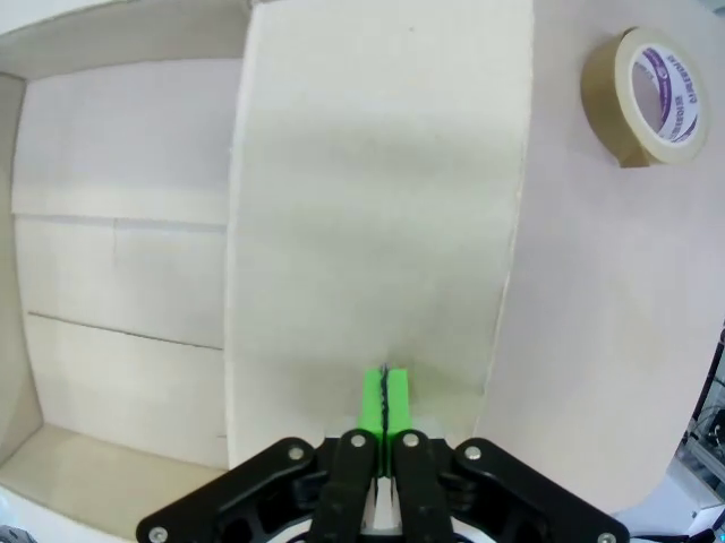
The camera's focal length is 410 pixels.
Comparing how far point 279,343 and point 127,488 are from the camera, the nearer is point 279,343.
The range offset of point 47,458 beyond point 54,520 is 45 millimetres.
Point 542,200 is farther from the camera than point 348,57 by 135 millimetres.
Seen from the camera, point 463,368 lies at a depth of 159 millimetres.
A straight line from point 542,200 to point 279,343 would be 221 millimetres long.
